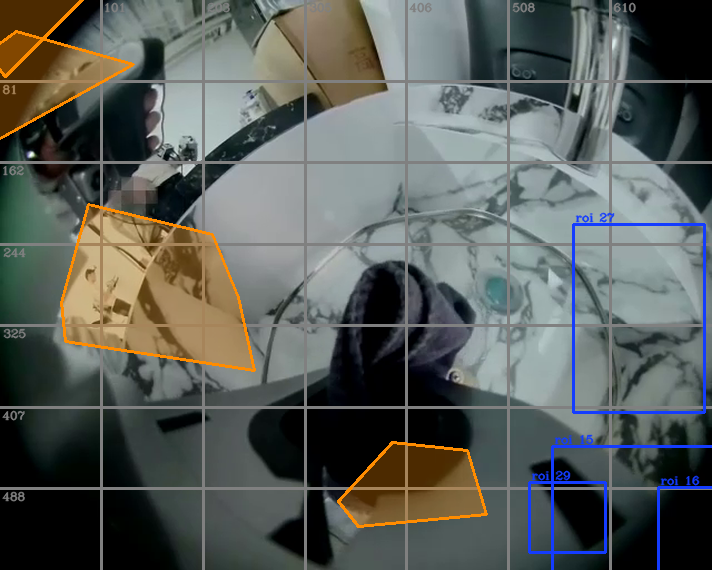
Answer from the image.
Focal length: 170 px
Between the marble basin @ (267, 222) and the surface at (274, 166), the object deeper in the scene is the marble basin @ (267, 222).
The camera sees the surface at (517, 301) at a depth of 15.0 cm.
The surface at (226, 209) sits 12.5 cm from the camera.
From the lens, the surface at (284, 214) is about 16.7 cm away.
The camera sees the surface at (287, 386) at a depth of 7.1 cm.
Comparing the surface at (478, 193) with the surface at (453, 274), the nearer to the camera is the surface at (478, 193).
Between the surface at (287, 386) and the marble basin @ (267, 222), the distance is 16.0 cm.
